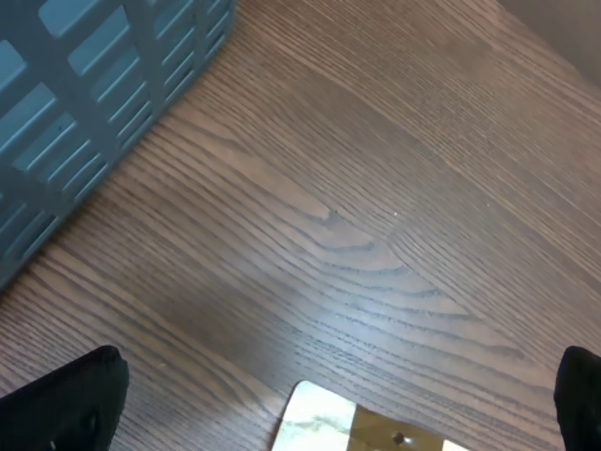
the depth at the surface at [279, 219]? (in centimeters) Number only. 28.8
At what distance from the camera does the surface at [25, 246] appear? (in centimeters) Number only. 20.7
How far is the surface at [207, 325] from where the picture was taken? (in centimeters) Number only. 26.8
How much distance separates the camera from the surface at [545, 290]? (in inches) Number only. 12.4
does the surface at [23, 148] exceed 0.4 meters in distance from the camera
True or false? False.
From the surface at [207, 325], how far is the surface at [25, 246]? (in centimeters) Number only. 10.9
